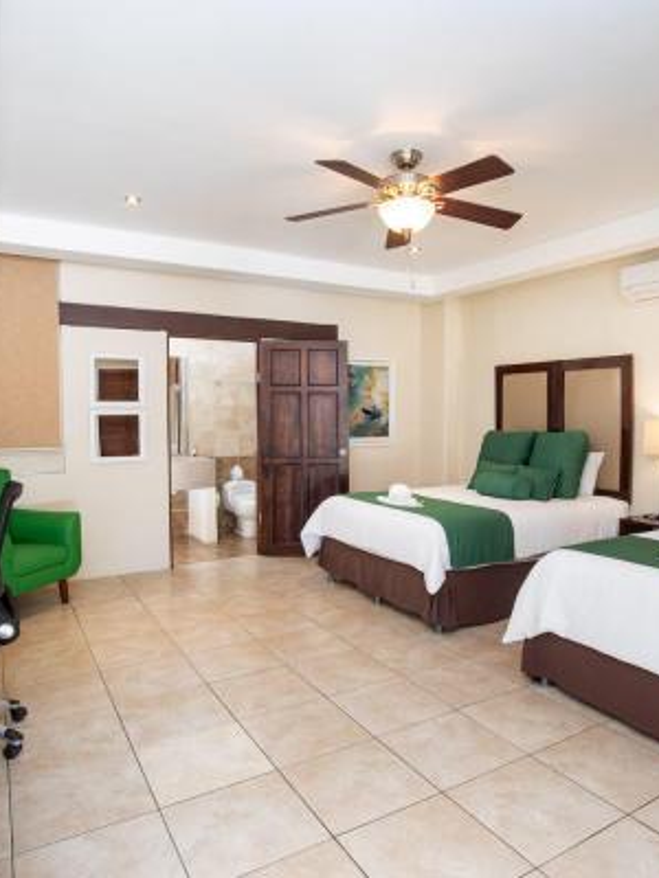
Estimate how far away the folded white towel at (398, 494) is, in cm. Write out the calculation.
Edge pixels: (376, 498), (420, 503)
Real size ≈ 33.0 cm
Size in pixels = √((420 − 376)² + (503 − 498)²) = 44 px
Focal length ≈ 610 px
Depth = focal length × real size ÷ size in pixels = 610 × 33.0 ÷ 44 = 457.5 cm
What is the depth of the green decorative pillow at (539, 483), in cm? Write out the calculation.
Edge pixels: (519, 472), (560, 472)
Real size ≈ 32.1 cm
Size in pixels = 560 − 519 = 41 px
Depth = focal length × real size ÷ size in pixels = 610 × 32.1 ÷ 41 = 477.6 cm
